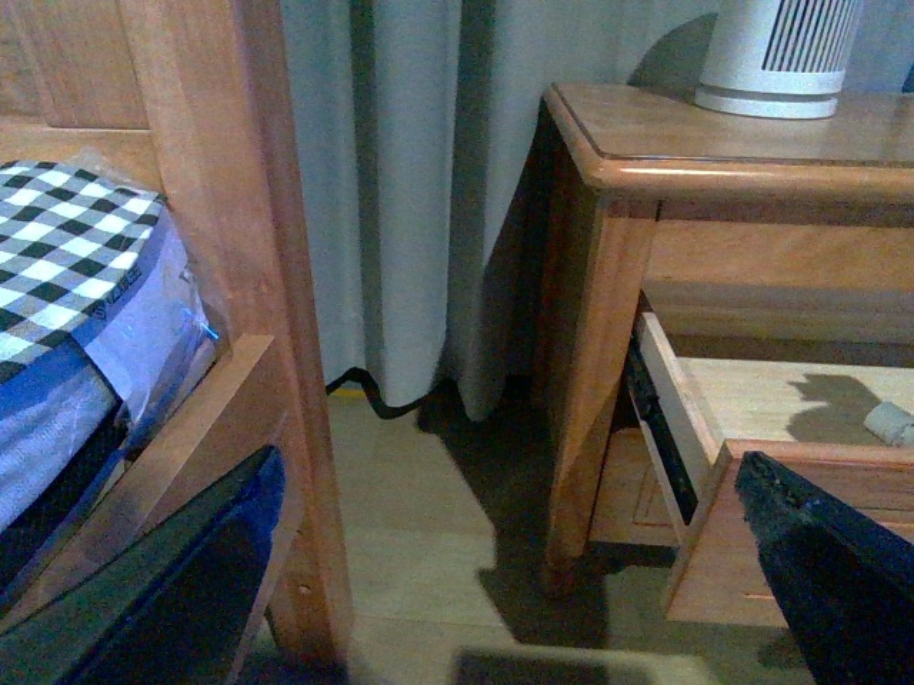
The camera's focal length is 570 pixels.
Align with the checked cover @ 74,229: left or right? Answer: left
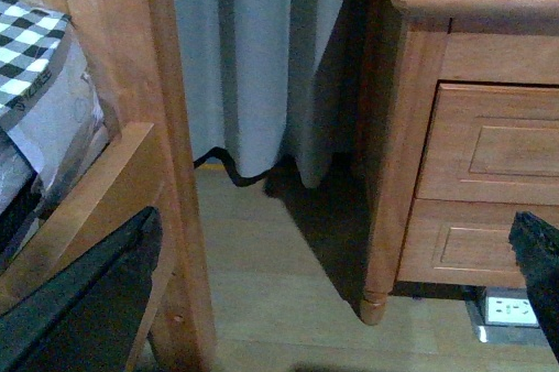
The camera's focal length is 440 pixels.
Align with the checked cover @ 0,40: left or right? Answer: left
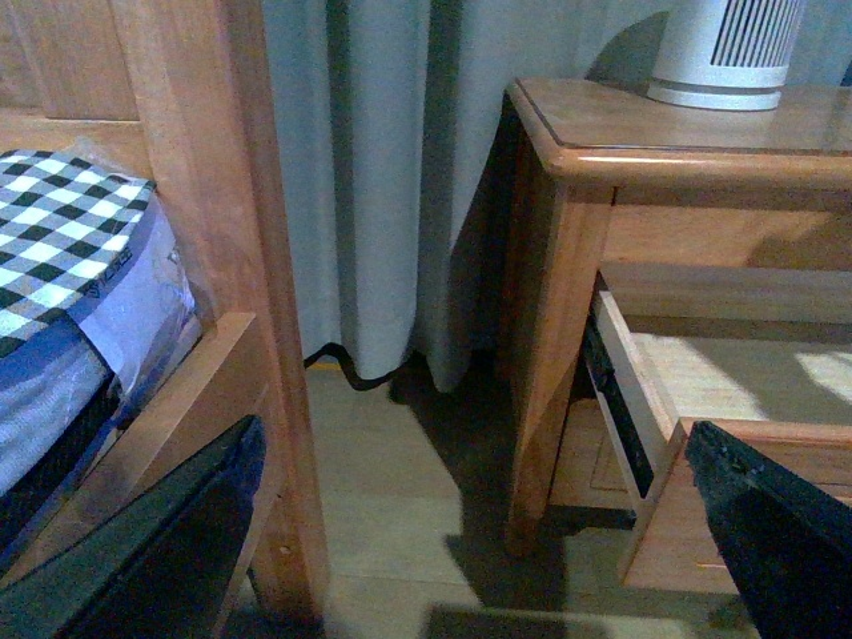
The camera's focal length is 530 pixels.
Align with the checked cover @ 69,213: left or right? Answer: left
